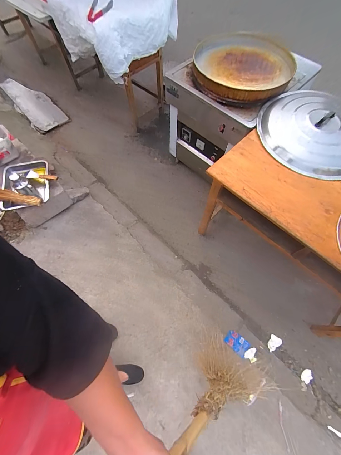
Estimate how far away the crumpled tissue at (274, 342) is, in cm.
118.8
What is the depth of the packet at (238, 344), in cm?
116.8
